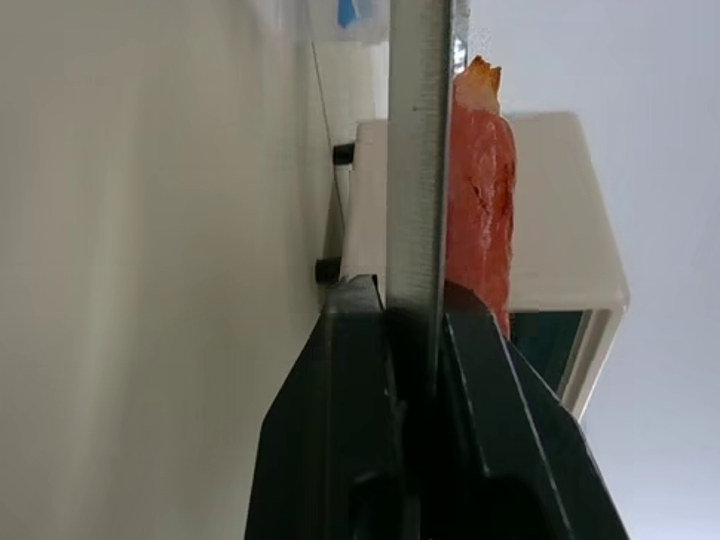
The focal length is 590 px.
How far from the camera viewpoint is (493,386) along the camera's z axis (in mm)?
63

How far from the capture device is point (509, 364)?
66 millimetres

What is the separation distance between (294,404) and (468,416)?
1.9 centimetres

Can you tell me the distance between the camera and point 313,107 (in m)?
0.329

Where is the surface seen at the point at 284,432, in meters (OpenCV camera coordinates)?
(-0.008, 0.017, 0.063)

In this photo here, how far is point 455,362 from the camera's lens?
0.216 feet

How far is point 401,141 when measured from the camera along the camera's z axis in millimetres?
69

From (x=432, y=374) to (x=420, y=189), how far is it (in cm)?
2.1

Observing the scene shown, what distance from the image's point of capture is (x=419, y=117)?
66mm

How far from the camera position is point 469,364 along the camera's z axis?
65mm

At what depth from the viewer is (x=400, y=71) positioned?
7.0 centimetres

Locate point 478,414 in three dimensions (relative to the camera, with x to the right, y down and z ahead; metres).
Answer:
(0.012, 0.015, 0.060)

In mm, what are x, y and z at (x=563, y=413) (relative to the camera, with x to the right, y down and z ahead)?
(22, 15, 63)

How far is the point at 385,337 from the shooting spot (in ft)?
0.222
